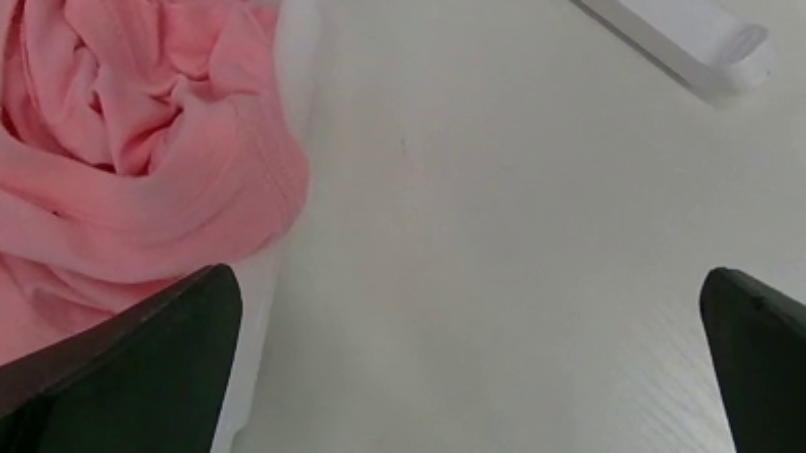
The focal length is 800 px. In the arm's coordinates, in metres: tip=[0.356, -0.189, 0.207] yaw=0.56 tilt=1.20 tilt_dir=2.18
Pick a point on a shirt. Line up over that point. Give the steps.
Shirt: pixel (96, 121)
Spot straight below the gripper: (532, 385)
Gap right in the image: about -0.124 m
Gap up in the image: about 0.066 m
Image right, in the arm's axes = (cos(yaw), sin(yaw)) = (cos(0.56), sin(0.56)) = (0.847, 0.531)
Image up, in the arm's axes = (-sin(yaw), cos(yaw)) = (-0.531, 0.847)
Move = gap right * image right + gap up * image up = -0.124 * (0.847, 0.531) + 0.066 * (-0.531, 0.847) = (-0.140, -0.010) m
Goal = tip + move = (0.356, -0.189) + (-0.140, -0.010) = (0.216, -0.199) m
Length of the move = sqrt((-0.140)^2 + (-0.010)^2) = 0.140 m
Lined up before moving (within 0.02 m)? 0.140 >= 0.02, so no
